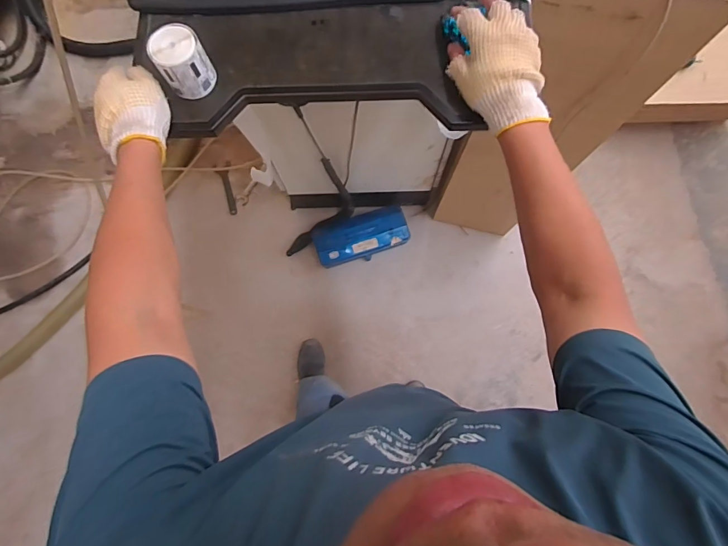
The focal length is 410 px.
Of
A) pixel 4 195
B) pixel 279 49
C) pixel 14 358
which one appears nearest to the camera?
pixel 279 49

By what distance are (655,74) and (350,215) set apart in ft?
3.532

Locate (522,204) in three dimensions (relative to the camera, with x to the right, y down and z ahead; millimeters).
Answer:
(188, -81, 479)

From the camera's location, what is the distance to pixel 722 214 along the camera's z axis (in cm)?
156.8

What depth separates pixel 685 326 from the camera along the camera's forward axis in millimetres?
1483

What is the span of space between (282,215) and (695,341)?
63.97 inches

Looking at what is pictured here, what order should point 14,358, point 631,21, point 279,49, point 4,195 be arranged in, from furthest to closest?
point 4,195 > point 14,358 > point 631,21 > point 279,49

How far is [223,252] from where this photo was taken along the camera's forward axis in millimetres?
1653

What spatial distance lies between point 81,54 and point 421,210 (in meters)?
1.636

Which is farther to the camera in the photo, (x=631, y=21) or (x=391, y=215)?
(x=391, y=215)

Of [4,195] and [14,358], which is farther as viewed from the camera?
[4,195]

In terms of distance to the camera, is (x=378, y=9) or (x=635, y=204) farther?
(x=635, y=204)

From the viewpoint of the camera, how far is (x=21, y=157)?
1.776 m

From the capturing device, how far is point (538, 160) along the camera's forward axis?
1.513 ft

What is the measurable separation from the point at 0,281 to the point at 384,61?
184.0cm

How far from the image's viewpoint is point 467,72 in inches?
19.48

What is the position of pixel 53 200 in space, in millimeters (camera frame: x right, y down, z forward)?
(-1268, -296, 1658)

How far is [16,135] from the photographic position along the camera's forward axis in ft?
5.777

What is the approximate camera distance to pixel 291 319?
5.108 feet

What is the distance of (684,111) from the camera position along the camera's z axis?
5.317ft

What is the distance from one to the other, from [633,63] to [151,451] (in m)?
0.908

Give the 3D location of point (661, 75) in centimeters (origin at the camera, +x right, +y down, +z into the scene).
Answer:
(53.7, -35.8, 73.3)

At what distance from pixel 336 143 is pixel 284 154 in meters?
0.185
